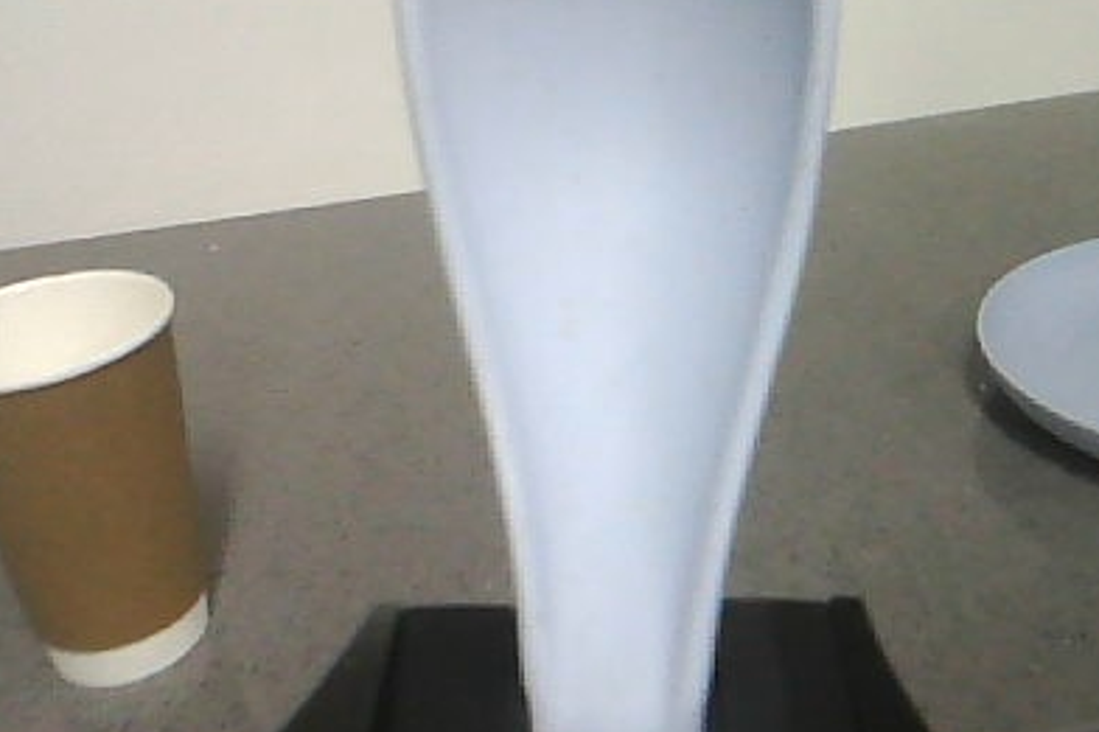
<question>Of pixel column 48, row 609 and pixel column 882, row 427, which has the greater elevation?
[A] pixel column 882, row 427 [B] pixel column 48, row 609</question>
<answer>B</answer>
